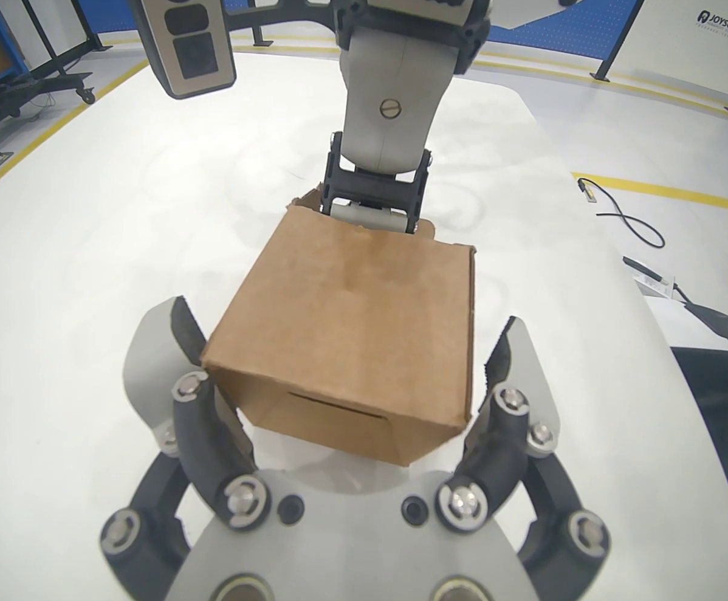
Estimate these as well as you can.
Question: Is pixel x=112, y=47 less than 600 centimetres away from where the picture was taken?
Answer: yes

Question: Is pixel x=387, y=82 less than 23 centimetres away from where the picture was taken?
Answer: yes

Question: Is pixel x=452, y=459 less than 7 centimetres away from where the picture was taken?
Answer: no

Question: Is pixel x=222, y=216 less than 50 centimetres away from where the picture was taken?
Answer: yes

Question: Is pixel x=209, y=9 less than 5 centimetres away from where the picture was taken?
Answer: no

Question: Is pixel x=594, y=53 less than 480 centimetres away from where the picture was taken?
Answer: yes

